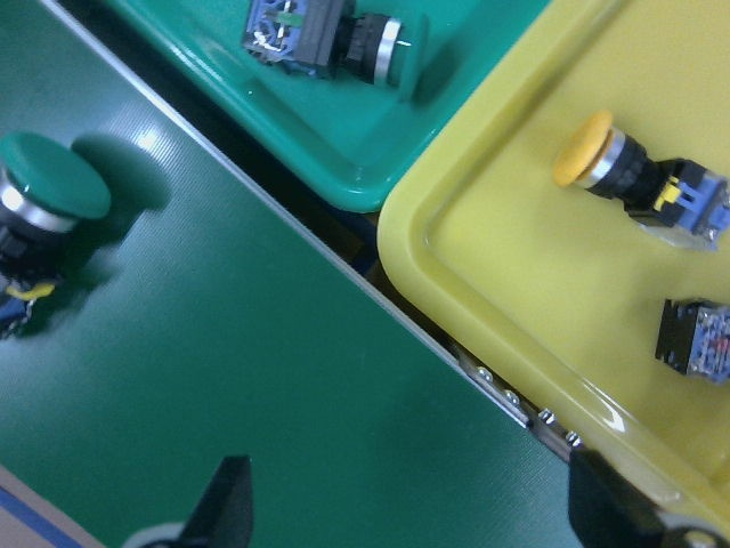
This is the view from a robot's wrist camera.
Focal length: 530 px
[request] Determine whether the green-capped button is within 6.7 cm of the end-effector fingertips. Answer yes or no.
[reply] no
